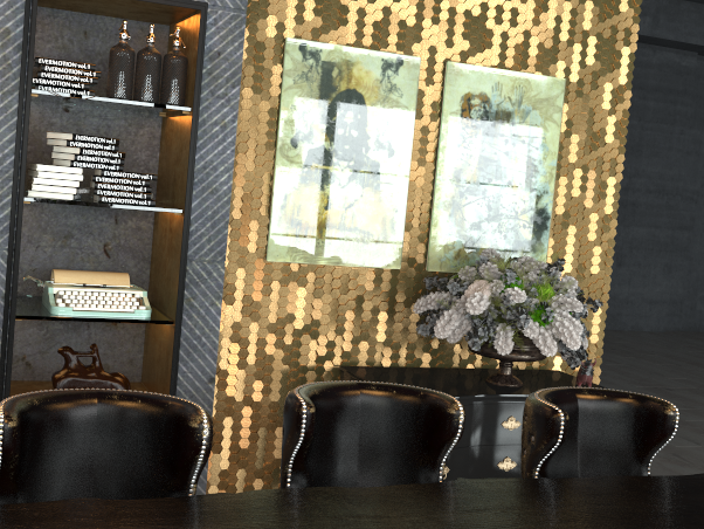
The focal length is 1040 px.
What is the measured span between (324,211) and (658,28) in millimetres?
9270

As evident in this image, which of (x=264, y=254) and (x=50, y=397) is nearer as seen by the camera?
(x=50, y=397)

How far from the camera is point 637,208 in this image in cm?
1380

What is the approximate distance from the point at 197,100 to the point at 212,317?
97cm

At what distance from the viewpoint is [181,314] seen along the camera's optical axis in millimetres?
4636

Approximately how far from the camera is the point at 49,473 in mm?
2405

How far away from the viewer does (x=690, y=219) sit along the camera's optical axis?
14358 mm

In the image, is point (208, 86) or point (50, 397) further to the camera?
point (208, 86)

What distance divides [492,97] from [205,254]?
1.76 metres

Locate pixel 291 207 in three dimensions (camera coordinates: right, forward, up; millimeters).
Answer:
(-291, 5023, 275)

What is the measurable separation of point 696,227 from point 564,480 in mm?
12472

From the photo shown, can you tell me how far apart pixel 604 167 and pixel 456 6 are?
4.07ft

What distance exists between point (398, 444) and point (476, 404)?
6.45ft

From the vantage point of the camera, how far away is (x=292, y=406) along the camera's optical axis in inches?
104

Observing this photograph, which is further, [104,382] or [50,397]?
[104,382]

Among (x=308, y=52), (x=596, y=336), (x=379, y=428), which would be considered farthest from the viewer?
(x=596, y=336)

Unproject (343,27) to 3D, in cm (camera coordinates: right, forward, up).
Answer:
(-4, 505, 116)

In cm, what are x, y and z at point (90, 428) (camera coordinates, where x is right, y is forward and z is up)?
(-62, 246, -39)

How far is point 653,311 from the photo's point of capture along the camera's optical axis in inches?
554

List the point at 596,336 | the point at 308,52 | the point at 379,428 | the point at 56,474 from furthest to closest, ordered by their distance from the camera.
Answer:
the point at 596,336, the point at 308,52, the point at 379,428, the point at 56,474

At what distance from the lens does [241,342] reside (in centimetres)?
504

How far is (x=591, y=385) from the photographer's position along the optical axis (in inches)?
204

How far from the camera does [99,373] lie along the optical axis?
14.9 ft
